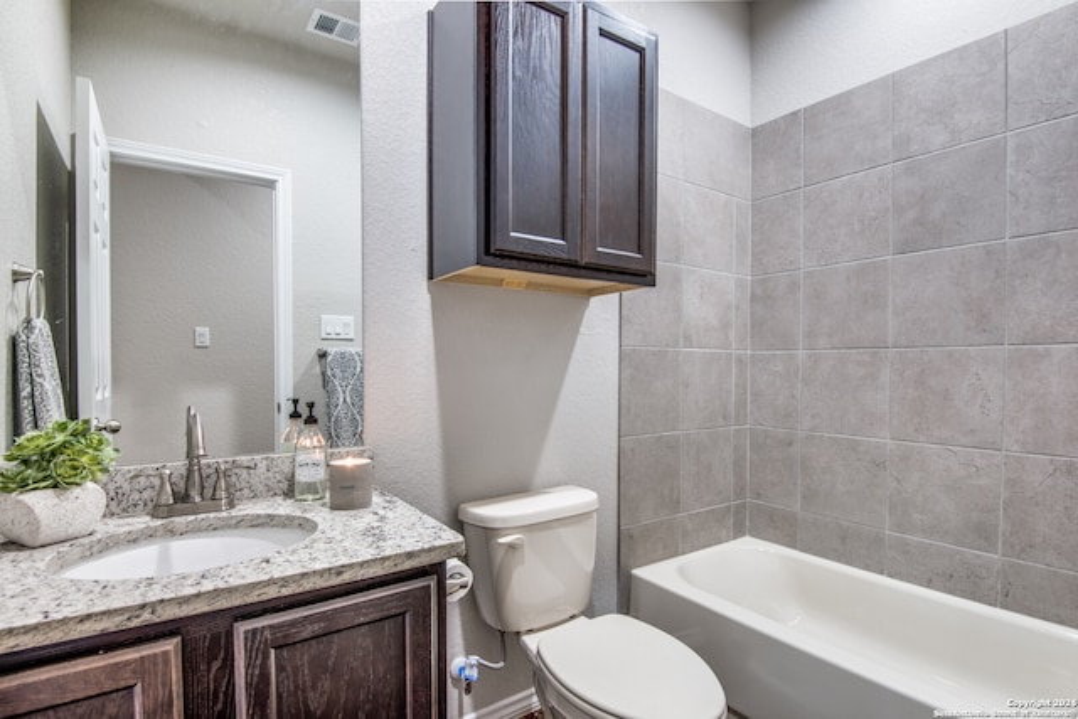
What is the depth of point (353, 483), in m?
1.26
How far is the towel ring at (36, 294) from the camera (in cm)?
110.4
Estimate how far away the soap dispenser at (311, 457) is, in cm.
133.2
